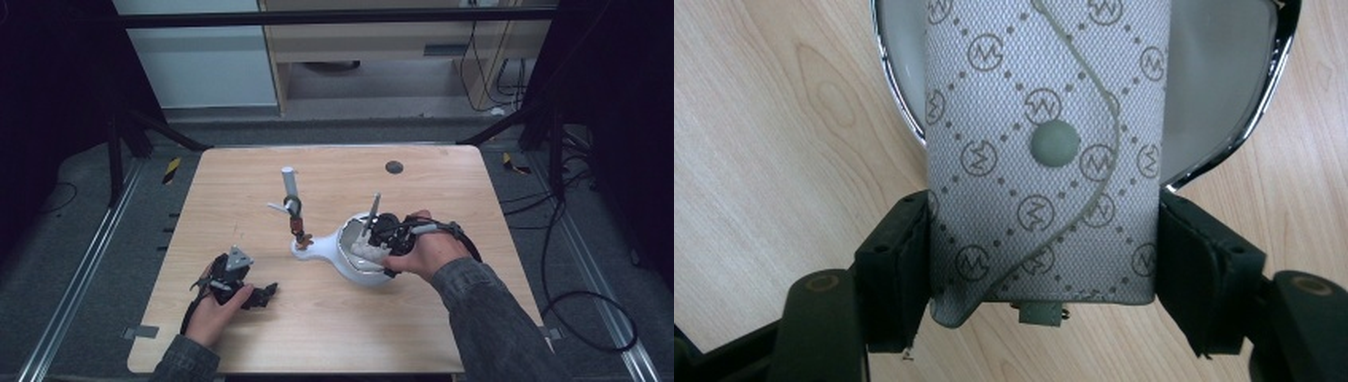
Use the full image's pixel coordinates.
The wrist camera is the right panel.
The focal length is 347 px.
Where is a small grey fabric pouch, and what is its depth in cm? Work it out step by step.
Location: (1043, 151)
Opposite edges: (928, 163), (1159, 163)
Size in the image = 1159 - 928 = 231 px
Real size ≈ 5.4 cm
Depth = focal length · real size / size in the image = 347 · 5.4 / 231 = 8.1 cm
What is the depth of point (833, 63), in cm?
17.2
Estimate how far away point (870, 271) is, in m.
0.066
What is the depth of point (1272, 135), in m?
0.232
